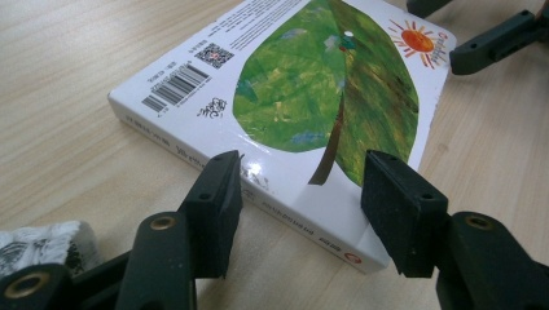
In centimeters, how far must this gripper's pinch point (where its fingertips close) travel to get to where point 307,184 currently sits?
0.6

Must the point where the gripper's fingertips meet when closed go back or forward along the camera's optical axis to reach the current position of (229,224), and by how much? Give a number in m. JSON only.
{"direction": "back", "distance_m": 0.034}

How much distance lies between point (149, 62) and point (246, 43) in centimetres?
5.4

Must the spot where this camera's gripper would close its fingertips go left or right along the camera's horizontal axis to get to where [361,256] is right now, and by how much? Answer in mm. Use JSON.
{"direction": "right", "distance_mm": 20}

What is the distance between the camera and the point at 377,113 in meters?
0.14

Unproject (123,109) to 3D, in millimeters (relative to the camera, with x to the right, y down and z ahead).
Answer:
(-66, -20, 122)

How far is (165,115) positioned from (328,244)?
8.6cm

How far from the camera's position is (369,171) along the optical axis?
0.09 metres

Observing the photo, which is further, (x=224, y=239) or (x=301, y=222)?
(x=301, y=222)

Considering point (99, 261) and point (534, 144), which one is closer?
point (99, 261)

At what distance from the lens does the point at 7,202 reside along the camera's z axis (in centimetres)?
10.5

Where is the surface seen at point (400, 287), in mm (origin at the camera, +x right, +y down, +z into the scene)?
(50, 53, 111)

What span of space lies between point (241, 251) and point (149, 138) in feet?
0.21

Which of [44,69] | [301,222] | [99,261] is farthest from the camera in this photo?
[44,69]

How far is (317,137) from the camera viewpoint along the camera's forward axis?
0.13 m

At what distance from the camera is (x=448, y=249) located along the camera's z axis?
0.215ft

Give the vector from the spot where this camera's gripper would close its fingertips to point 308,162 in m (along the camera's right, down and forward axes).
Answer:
(0.005, -0.004, 0.006)

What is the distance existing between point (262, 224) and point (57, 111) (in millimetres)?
107

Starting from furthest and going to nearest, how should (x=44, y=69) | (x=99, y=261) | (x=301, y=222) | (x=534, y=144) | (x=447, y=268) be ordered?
1. (x=534, y=144)
2. (x=44, y=69)
3. (x=301, y=222)
4. (x=99, y=261)
5. (x=447, y=268)

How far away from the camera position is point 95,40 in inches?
6.06

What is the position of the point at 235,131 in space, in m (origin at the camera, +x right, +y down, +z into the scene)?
(-0.017, -0.010, 0.122)

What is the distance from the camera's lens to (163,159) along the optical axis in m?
0.12

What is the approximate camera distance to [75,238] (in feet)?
0.25

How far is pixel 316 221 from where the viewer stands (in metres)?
0.11

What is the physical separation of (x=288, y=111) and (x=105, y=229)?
8.9 centimetres

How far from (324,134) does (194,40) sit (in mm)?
85
